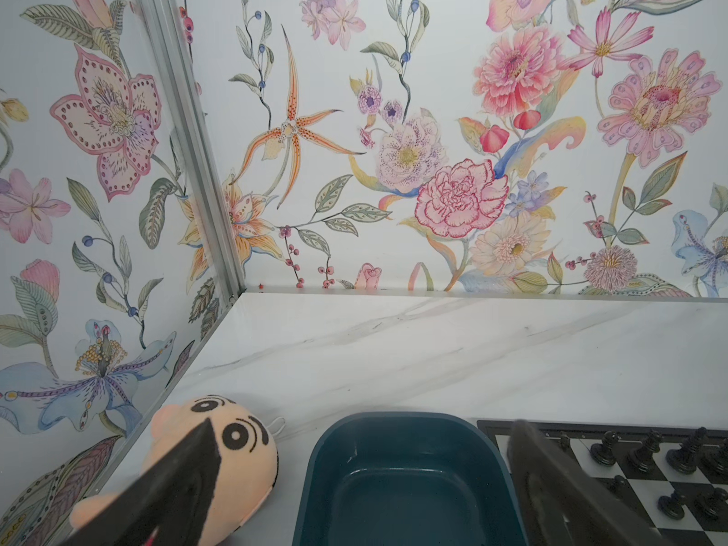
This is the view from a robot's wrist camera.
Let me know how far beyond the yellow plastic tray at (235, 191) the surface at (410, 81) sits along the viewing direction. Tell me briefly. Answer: I don't see any yellow plastic tray in this image.
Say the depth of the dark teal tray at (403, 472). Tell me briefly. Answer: The depth is 31.1 cm.
